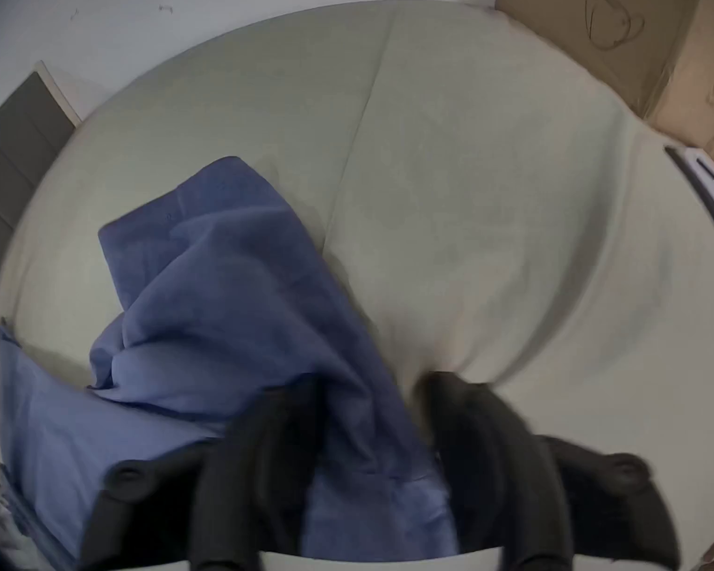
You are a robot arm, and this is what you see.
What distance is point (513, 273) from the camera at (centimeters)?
It's about 11 centimeters away.
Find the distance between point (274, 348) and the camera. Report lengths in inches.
4 inches from the camera.
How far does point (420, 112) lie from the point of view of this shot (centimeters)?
Maybe 17 centimeters.
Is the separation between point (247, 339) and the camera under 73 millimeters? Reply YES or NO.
NO
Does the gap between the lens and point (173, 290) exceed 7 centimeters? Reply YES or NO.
YES
